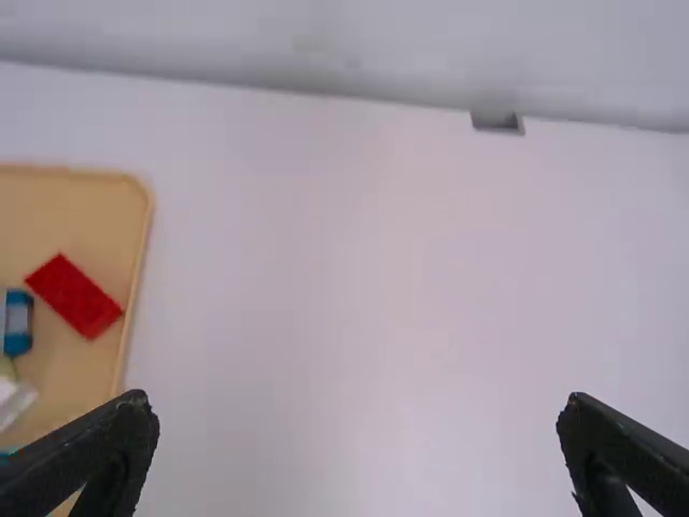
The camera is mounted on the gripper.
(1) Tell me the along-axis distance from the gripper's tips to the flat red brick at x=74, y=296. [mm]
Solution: 194
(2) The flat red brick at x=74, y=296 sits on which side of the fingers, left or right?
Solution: left
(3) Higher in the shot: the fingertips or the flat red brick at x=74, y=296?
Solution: the flat red brick at x=74, y=296
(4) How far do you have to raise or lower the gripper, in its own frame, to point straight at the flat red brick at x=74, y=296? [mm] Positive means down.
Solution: 85
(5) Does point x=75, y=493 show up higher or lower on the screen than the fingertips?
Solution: lower
